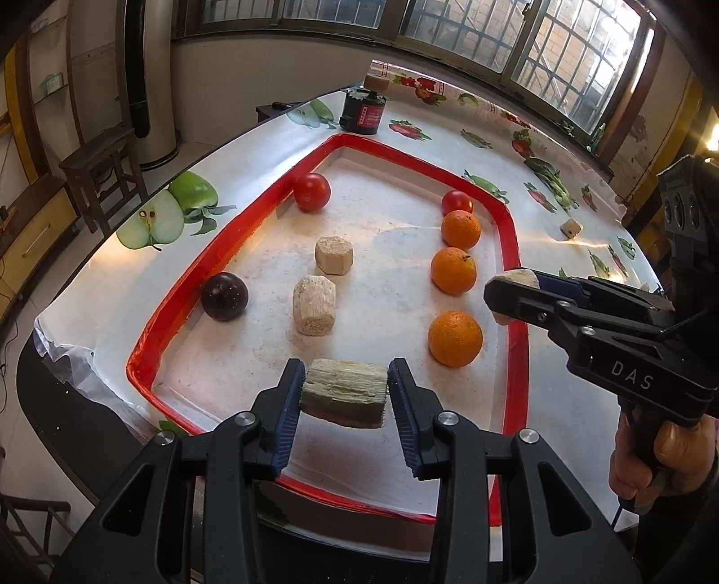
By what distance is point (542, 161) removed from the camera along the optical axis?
0.48m

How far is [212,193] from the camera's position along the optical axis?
0.21 m

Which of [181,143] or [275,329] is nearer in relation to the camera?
[275,329]

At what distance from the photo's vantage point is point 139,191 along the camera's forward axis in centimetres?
111.3

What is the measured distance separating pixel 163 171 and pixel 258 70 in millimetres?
872

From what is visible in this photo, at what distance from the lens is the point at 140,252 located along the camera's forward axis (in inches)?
6.21

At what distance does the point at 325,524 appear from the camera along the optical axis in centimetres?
9.6

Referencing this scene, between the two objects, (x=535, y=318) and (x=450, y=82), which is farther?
(x=450, y=82)

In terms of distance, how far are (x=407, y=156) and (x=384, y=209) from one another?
8.0 centimetres

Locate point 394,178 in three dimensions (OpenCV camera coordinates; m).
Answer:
(0.055, -0.130, 0.287)

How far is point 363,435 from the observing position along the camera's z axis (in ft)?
0.44

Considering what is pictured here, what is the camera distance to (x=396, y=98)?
1.621 ft

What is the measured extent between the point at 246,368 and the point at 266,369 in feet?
0.04

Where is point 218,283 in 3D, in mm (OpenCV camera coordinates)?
(-70, -6, 141)

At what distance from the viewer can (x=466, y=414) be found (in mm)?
149

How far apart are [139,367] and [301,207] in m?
0.17

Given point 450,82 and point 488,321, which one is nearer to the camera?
point 488,321

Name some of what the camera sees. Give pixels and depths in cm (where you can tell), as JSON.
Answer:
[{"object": "dark plum", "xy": [224, 296], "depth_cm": 14.1}, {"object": "cork lid", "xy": [376, 83], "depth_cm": 29.3}, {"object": "stool", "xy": [99, 150]}, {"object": "red-rimmed tray", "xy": [510, 251], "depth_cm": 22.6}, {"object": "sugarcane chunk", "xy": [344, 397], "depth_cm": 10.1}]
